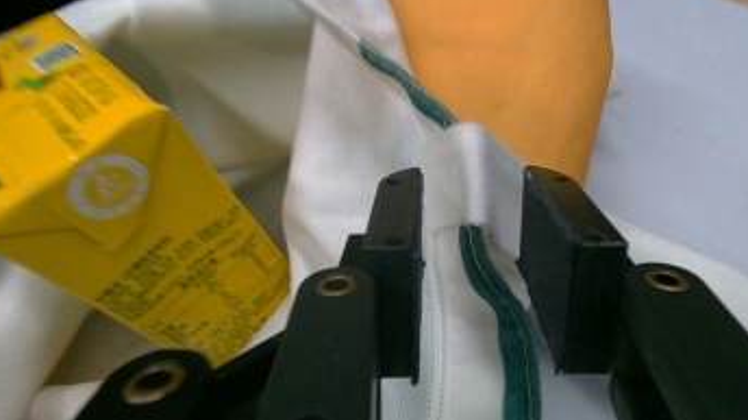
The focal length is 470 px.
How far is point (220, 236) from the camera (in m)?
0.123
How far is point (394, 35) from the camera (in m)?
0.142
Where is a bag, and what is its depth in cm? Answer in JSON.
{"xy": [251, 25], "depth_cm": 15.6}
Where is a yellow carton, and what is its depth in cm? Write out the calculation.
Pixel: (109, 210)
Edges: (46, 277), (178, 121)
Span in pixels = sqrt((178 - 46)^2 + (277 - 121)^2) = 204 px
Real span ≈ 4.1 cm
Distance = focal length * real span / span in pixels = 470 * 4.1 / 204 = 9.4 cm
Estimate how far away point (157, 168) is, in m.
0.102
